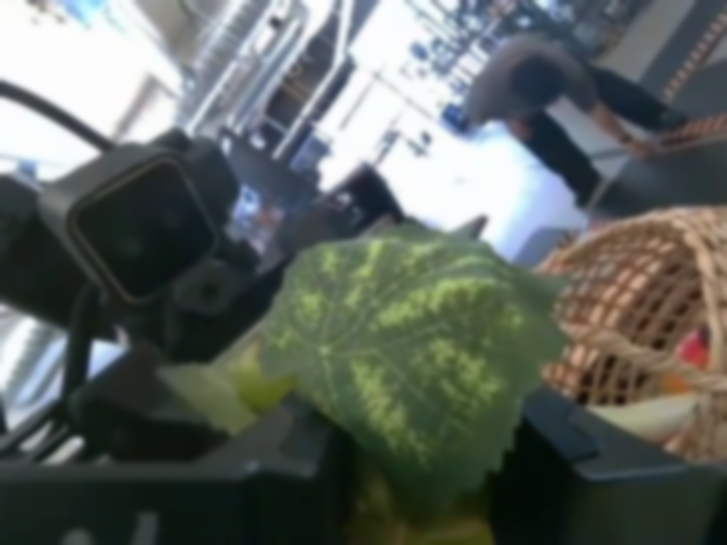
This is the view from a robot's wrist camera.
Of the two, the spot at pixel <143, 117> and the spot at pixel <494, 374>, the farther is the spot at pixel <143, 117>.
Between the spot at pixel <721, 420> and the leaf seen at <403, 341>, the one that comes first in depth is the leaf seen at <403, 341>.
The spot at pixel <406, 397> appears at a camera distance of 0.068 meters.
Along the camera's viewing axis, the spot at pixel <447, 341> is 0.068 meters out.
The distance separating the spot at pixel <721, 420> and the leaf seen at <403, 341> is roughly 0.285 meters.
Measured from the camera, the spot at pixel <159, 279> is 0.189 meters away.
